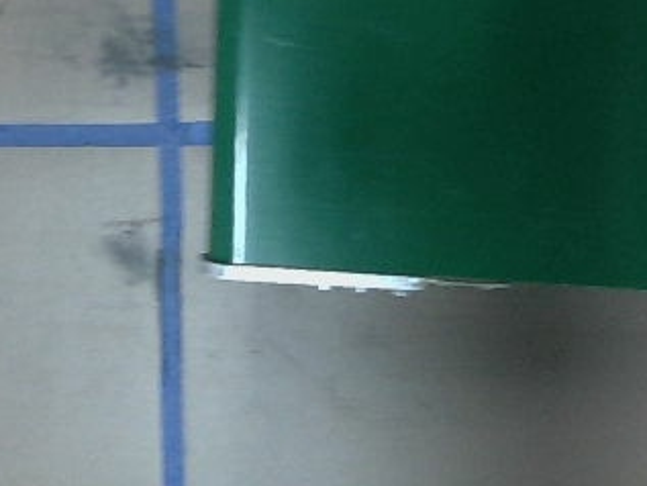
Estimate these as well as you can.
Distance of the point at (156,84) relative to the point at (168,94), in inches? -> approx. 0.3 in
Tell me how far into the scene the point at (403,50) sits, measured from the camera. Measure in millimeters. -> approx. 336 mm
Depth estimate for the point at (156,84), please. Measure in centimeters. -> approx. 40.3 cm
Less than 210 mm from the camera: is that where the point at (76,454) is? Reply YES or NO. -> NO
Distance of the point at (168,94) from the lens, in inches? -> approx. 15.9 in
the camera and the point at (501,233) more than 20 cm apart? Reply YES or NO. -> YES
